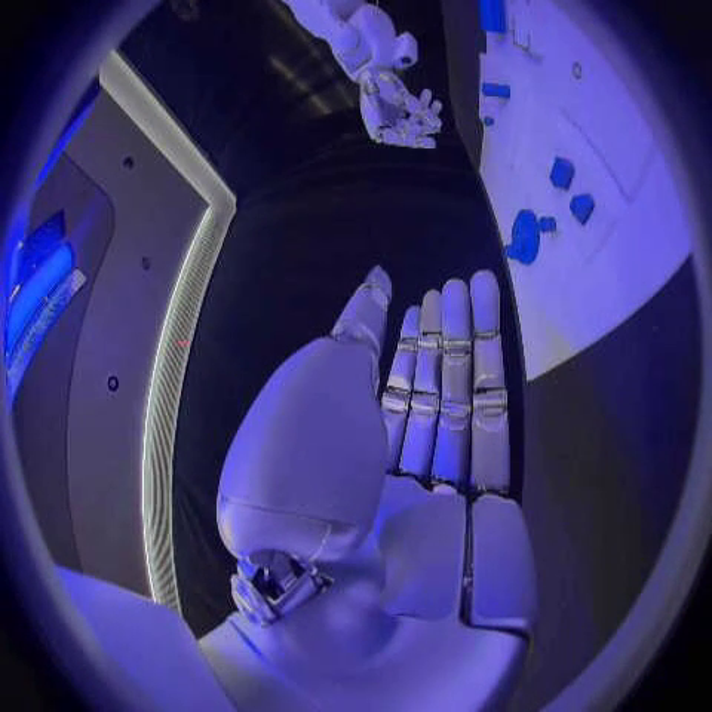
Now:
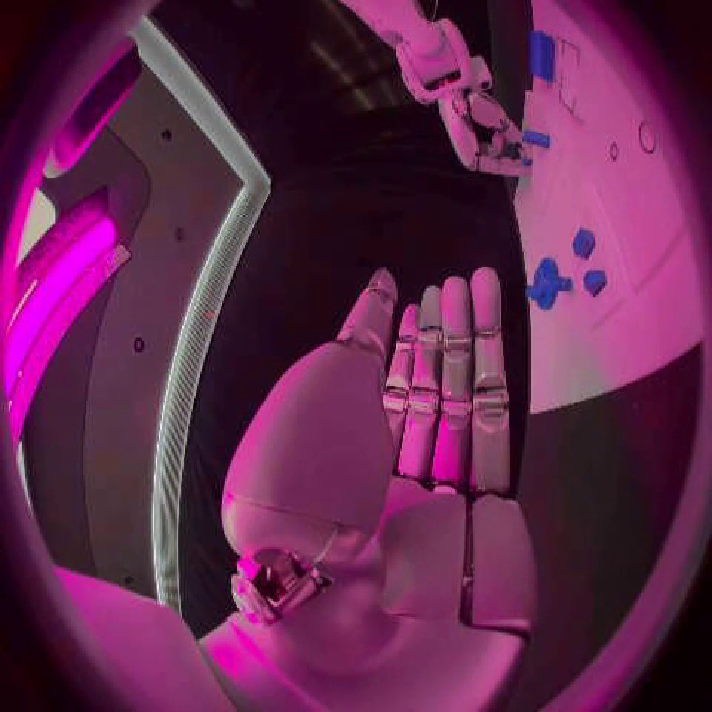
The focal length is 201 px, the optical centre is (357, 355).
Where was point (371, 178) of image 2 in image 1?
[335, 181]
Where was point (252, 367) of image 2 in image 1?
[229, 390]
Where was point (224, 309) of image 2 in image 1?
[197, 335]
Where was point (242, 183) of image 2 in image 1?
[207, 204]
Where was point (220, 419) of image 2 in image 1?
[202, 450]
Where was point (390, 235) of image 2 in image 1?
[358, 232]
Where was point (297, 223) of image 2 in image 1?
[264, 236]
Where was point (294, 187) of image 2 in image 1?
[259, 202]
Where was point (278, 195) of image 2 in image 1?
[243, 212]
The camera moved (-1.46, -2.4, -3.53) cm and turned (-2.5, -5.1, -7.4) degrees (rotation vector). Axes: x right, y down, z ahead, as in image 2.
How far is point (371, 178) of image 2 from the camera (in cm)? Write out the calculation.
In image 1: (335, 181)
Lens distortion: too large to triangulate
Depth ≈ 90.4 cm
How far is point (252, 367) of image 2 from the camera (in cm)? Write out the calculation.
In image 1: (229, 390)
Lens distortion: too large to triangulate
Depth ≈ 86.0 cm
